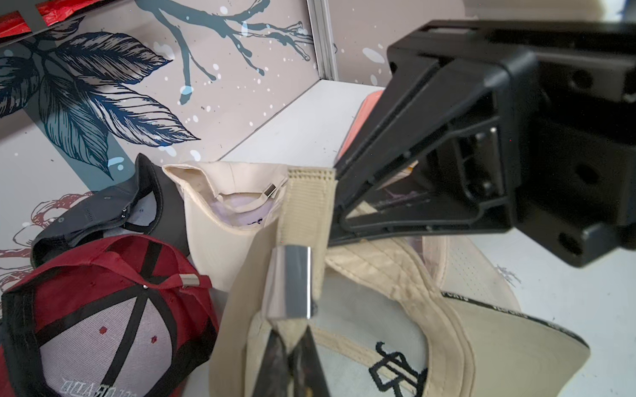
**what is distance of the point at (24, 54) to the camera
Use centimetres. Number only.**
35.7

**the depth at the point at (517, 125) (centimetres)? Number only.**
10.0

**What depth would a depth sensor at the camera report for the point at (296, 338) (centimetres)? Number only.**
8.7

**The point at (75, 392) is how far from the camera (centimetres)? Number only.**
29.5

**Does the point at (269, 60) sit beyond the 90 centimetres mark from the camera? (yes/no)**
no

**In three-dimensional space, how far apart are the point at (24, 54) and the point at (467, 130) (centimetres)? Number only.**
57.2

